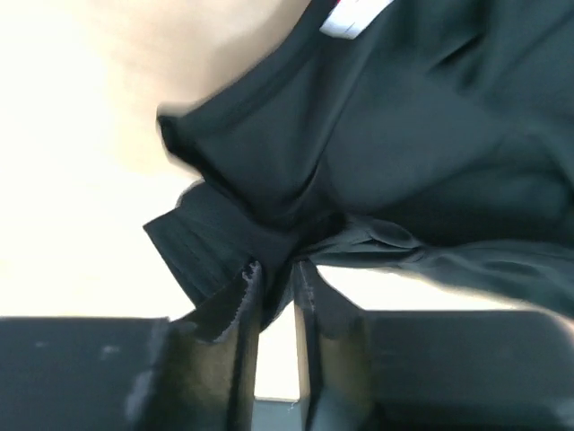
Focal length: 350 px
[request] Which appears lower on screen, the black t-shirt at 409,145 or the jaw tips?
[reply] the jaw tips
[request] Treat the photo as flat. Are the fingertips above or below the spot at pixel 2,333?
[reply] above
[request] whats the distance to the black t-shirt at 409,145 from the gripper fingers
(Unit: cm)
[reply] 9.6
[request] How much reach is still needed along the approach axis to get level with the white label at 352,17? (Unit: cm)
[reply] 8.5
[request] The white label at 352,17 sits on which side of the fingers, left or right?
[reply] right
